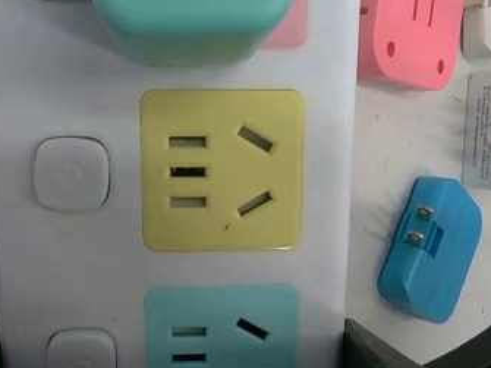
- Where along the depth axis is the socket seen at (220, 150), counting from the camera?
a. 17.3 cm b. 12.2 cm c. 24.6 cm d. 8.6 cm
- b
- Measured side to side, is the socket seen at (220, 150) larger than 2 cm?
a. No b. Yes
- b
